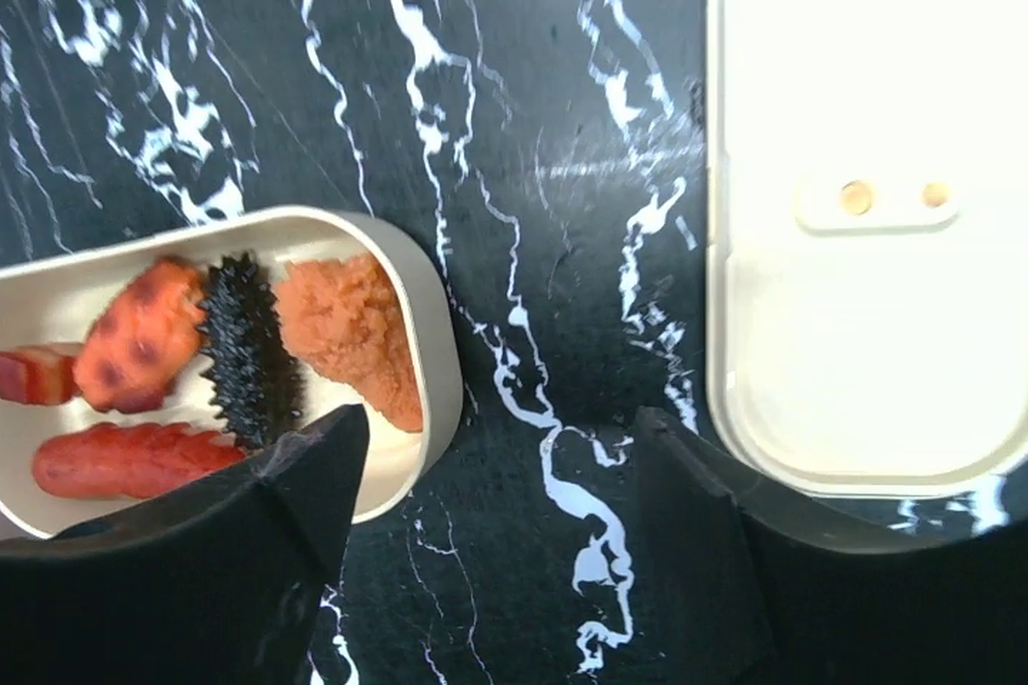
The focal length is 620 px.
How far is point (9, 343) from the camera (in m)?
0.236
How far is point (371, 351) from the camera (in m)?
0.199
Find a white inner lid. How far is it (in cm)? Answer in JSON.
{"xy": [893, 243], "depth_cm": 18.2}
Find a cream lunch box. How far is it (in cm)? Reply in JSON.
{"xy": [443, 357], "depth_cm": 20.5}
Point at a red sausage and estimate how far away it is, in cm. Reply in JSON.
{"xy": [122, 460], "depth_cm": 23.2}
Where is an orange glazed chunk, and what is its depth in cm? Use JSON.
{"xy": [143, 343], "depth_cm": 22.8}
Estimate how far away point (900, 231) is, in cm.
18.1
